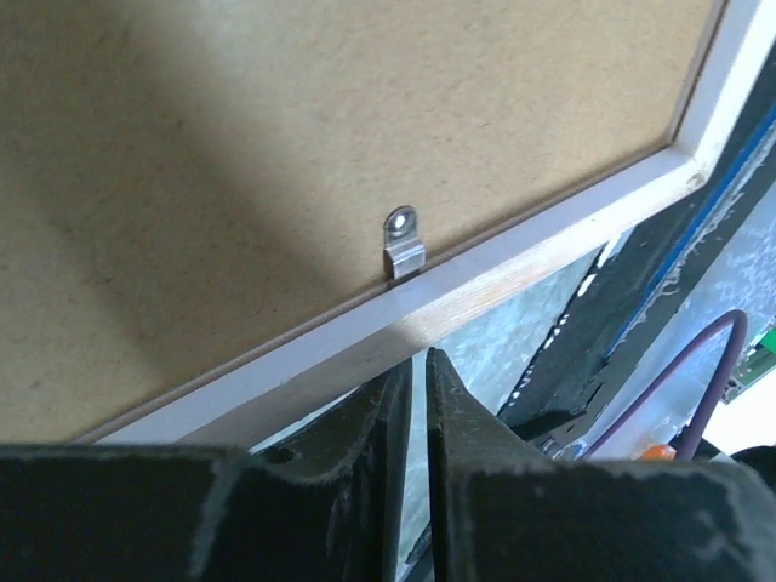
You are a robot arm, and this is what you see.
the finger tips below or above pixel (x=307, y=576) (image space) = Above.
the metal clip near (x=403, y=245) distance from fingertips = 0.05 meters.
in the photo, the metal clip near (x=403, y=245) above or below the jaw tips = Above.
